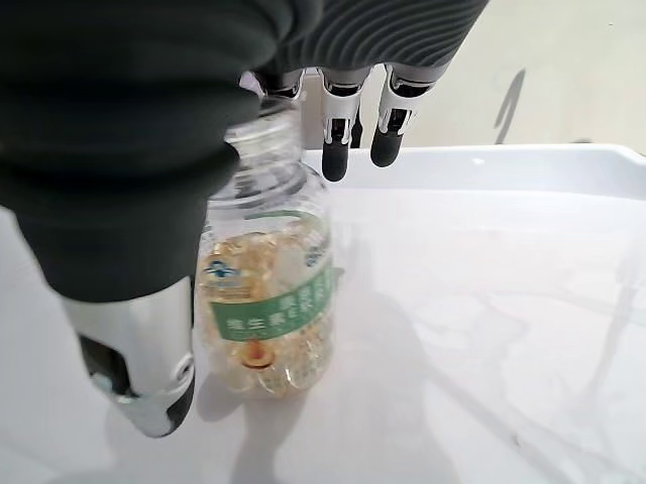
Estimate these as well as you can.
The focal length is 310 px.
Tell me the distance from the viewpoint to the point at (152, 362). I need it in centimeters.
about 6.9cm
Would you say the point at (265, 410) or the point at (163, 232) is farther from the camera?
the point at (265, 410)
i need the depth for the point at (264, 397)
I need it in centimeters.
about 12.7cm
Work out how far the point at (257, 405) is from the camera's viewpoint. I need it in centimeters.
about 12.5cm
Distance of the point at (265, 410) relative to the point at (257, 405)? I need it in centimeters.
about 0.4cm
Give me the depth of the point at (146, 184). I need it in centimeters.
about 4.8cm
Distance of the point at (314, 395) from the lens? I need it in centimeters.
about 12.9cm
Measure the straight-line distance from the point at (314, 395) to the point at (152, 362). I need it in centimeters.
about 7.9cm
